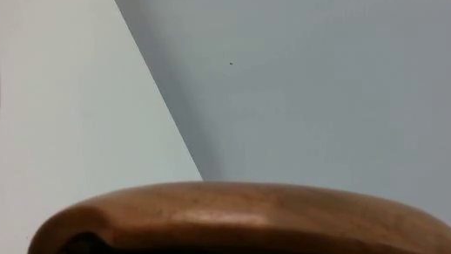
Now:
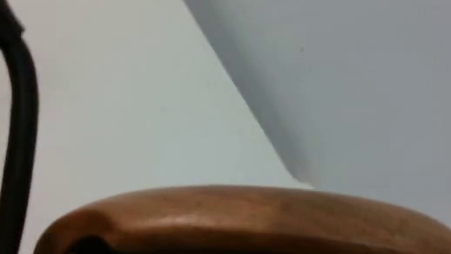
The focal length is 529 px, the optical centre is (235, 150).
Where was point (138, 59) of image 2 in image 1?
[64, 55]
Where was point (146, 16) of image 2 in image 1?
[75, 9]
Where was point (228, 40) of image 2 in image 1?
[156, 44]
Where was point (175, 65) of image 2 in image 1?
[101, 65]
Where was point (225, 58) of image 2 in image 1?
[151, 62]
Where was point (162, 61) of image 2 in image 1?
[88, 59]
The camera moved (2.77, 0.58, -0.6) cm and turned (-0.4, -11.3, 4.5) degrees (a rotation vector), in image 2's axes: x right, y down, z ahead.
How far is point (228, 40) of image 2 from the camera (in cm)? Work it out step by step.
Same point in image 1: (156, 44)
Lens distortion: small
With the camera's turn undone = (156, 44) rotated by (0.4, 11.3, -4.5) degrees = (253, 44)
Shift in x = 253 - 228 = 25 px
Pixels from centre = 253 - 235 = 18 px
Depth = (focal length * move right - pixels from centre * move ahead) / shift = (529 * 2.77 - 18 * (-0.6)) / 25 = (1465.33 - (-10.8)) / 25 = 1476.13 / 25 = 59.0 cm
